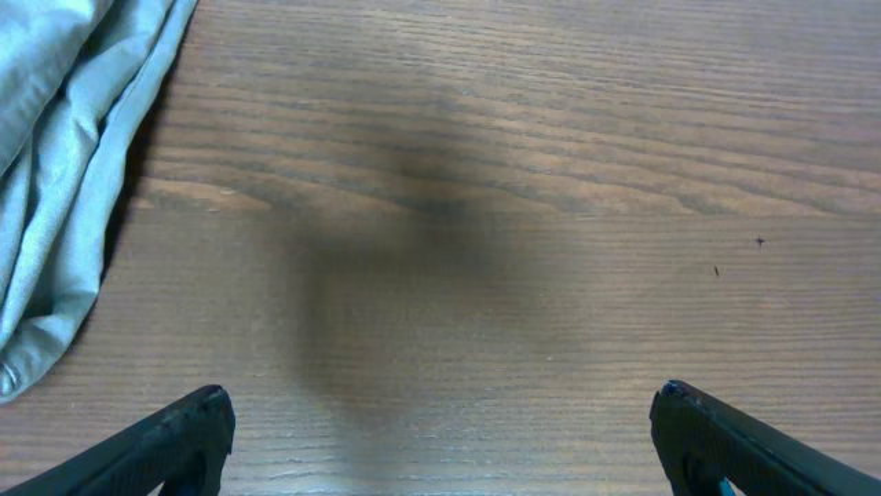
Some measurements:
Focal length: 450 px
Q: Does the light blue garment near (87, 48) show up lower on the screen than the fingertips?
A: no
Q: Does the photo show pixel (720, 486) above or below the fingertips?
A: below
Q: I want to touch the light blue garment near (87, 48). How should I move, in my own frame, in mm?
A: left: 179, up: 64, forward: 173
